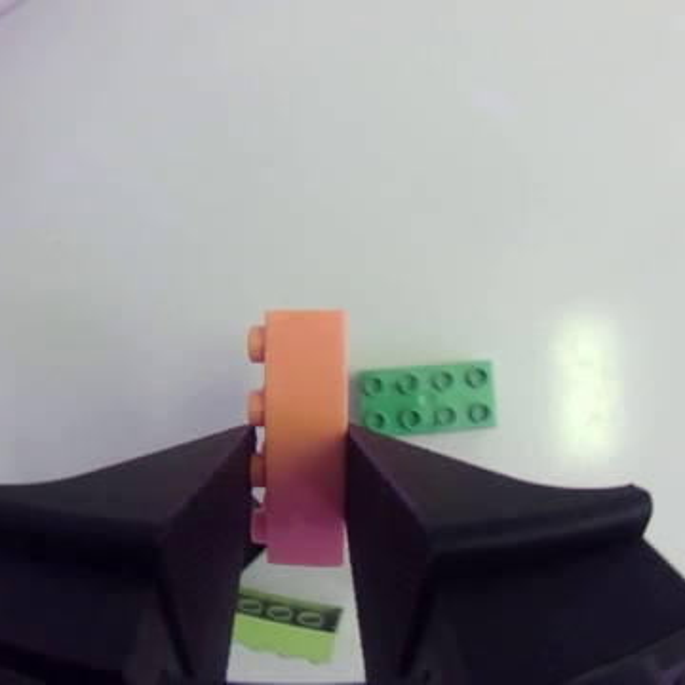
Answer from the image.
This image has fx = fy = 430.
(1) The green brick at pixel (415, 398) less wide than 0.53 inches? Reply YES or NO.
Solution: NO
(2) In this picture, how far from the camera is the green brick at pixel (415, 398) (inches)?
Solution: About 7.4 inches
